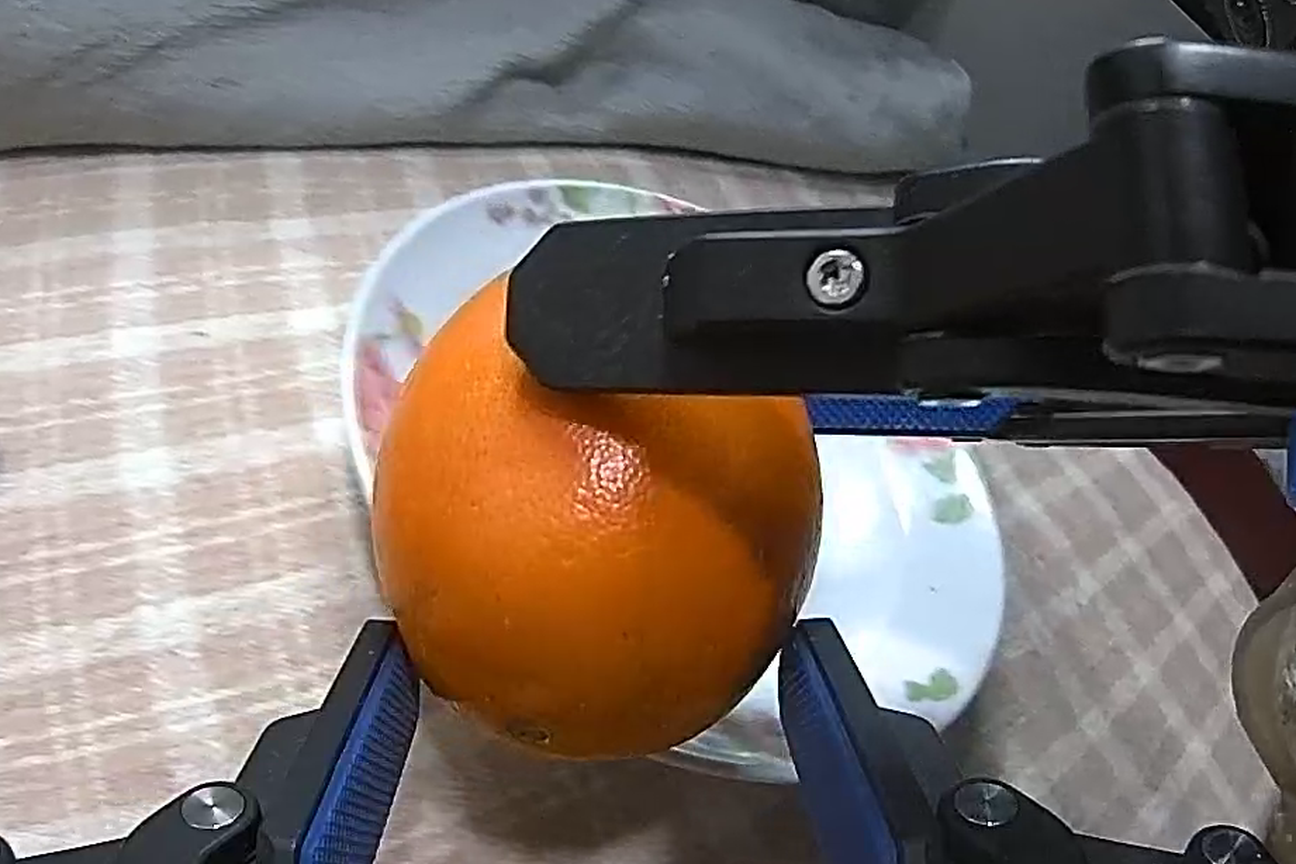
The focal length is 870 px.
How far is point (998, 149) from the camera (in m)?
0.584
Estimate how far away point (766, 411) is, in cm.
10.3
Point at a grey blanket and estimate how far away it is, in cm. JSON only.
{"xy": [65, 16], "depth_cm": 19.7}
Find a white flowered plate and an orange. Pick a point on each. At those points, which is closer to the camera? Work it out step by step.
White flowered plate: pixel (909, 581), depth ~ 21.8 cm
Orange: pixel (597, 569), depth ~ 9.2 cm
Compare the depths: 9.2 < 21.8
Closer to the camera: orange
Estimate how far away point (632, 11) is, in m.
0.313
